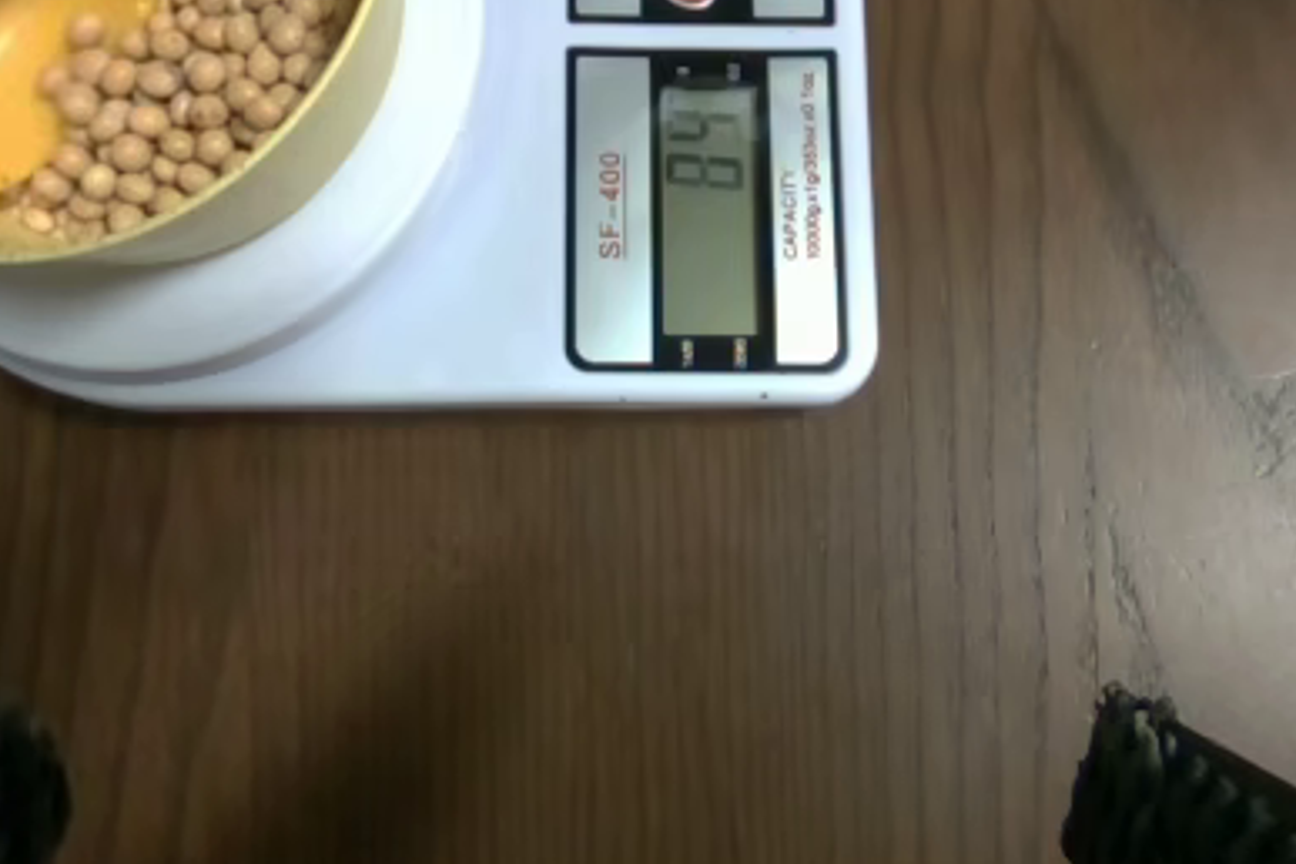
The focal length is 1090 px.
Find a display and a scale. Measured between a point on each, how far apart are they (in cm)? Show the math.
Display: pixel (711, 115), depth ≈ 22.1 cm
Scale: pixel (577, 239), depth ≈ 21.6 cm
Offset in the image plane ≈ 3.8 cm
Depth offset = 22.1 − 21.6 = 0.5 cm
Total distance = √(offset in the image plane² + depth offset²) = √(3.8² + 0.5²) = 3.8 cm
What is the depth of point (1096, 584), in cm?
21.0
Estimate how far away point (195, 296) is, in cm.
20.8
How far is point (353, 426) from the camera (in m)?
0.232
